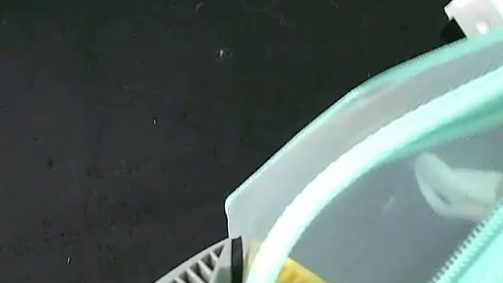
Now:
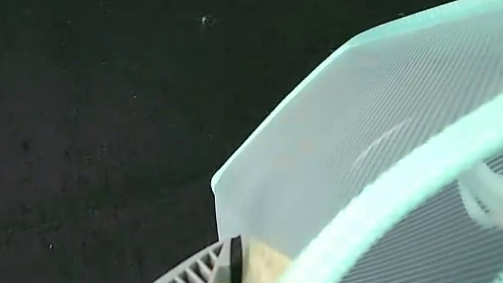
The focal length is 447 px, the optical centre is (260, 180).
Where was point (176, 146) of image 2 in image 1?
[191, 168]
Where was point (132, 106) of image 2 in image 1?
[152, 130]
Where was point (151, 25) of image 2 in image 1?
[172, 55]
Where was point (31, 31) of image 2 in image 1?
[60, 56]
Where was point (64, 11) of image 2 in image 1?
[92, 40]
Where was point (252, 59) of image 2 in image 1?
[266, 90]
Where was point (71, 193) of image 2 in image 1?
[90, 209]
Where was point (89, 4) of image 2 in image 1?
[115, 34]
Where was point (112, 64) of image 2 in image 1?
[135, 90]
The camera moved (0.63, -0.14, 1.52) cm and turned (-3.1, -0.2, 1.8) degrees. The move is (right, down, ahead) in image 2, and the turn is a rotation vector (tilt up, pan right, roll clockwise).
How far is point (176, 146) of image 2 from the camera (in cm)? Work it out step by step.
Match in image 1: (191, 168)
Lens distortion: small
Corrected for the turn = (191, 168) rotated by (3.1, 0.2, -1.8) degrees = (192, 146)
Disparity in x = 192 - 176 = 16 px
Pixels from centre = 192 - 260 = -68 px
Depth = (focal length * move right - pixels from centre * move ahead) / disparity = (447 * 0.63 - (-68) * 1.52) / 16 = (281.61 - (-103.36)) / 16 = 384.97 / 16 = 24.1 cm
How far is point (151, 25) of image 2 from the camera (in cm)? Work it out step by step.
Match in image 1: (172, 55)
Lens distortion: small
Corrected for the turn = (172, 55) rotated by (3.1, 0.2, -1.8) degrees = (168, 31)
Disparity in x = 168 - 151 = 17 px
Pixels from centre = 168 - 260 = -92 px
Depth = (focal length * move right - pixels from centre * move ahead) / disparity = (447 * 0.63 - (-92) * 1.52) / 17 = (281.61 - (-139.84)) / 17 = 421.45 / 17 = 24.8 cm
